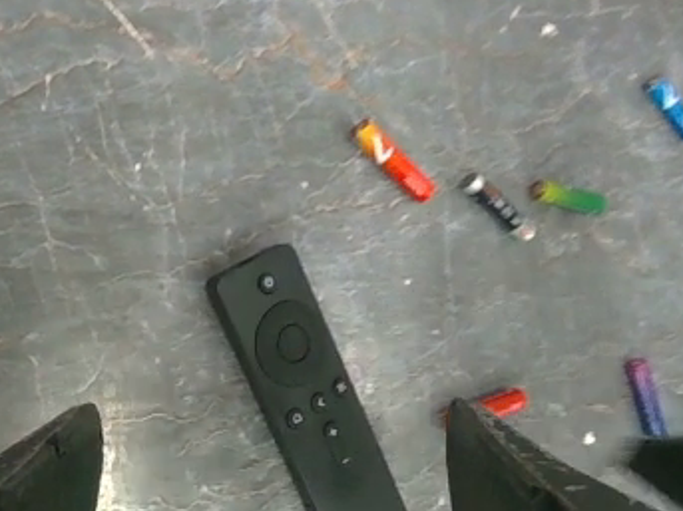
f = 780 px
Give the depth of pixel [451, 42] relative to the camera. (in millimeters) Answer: Roughly 364 millimeters.
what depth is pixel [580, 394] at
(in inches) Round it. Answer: Roughly 15 inches from the viewpoint.
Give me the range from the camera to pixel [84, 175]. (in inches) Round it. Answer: Estimated at 10 inches.
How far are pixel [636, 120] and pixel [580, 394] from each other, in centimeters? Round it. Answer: roughly 15 centimeters
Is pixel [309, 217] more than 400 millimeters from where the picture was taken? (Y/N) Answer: N.
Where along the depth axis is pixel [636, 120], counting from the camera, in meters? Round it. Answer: It's roughly 0.43 meters from the lens.
